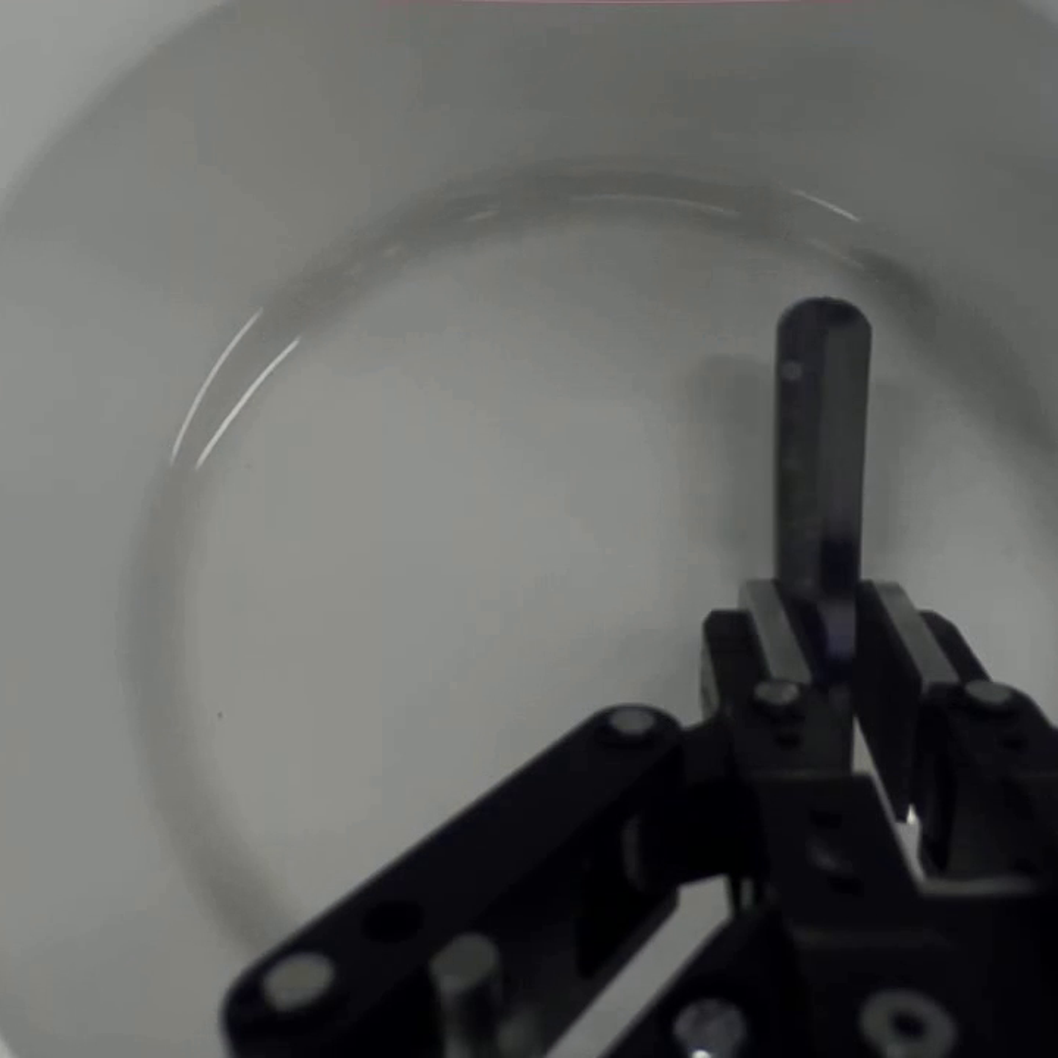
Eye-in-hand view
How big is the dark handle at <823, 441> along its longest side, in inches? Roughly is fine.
2 in

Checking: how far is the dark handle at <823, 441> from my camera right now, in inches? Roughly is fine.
7 in

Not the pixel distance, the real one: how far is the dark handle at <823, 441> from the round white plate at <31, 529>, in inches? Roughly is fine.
6 in

